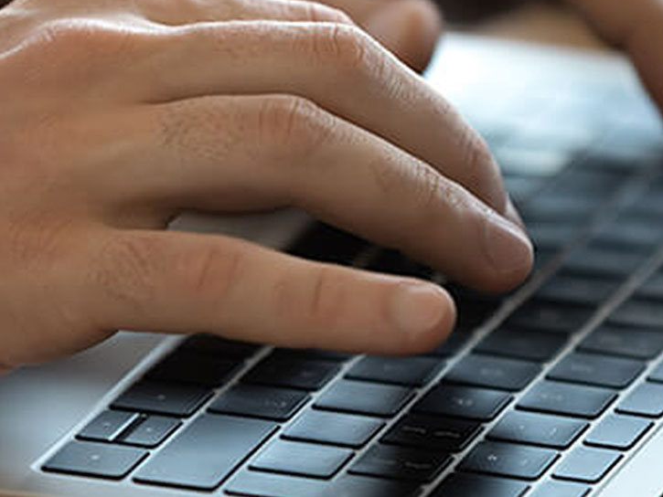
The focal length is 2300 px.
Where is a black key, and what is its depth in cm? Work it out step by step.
Location: (205, 452)
Endpoints: (134, 481), (272, 423)
Size in the image = √((272 − 134)² + (481 − 423)²) = 150 px
Physical size ≈ 2.8 cm
Depth = focal length × physical size ÷ size in the image = 2300 × 2.8 ÷ 150 = 42.9 cm
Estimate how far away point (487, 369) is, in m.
0.47
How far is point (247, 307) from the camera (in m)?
0.44
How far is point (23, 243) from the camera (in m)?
0.45
